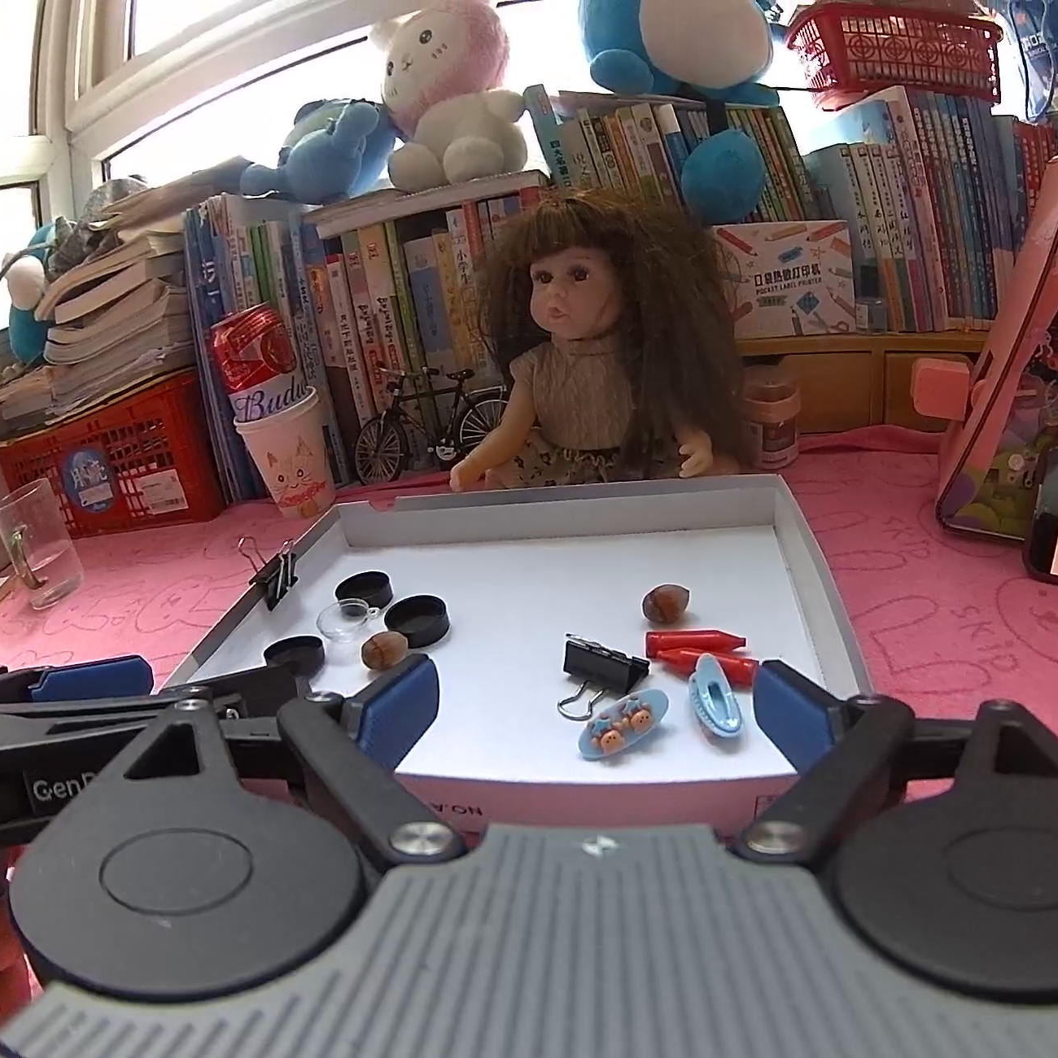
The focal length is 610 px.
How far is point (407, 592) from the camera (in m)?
0.35
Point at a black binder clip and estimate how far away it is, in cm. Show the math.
Location: (610, 670)
Opposite edges: (585, 720), (609, 649)
Apparent size = sqrt((609 - 585)**2 + (720 - 649)**2) = 75 px
Physical size ~ 3.2 cm
Depth = focal length * physical size / apparent size = 610 * 3.2 / 75 = 26.0 cm
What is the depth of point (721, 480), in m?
0.36
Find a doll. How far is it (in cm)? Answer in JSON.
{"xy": [606, 317], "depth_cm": 38.6}
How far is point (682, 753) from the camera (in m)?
0.22
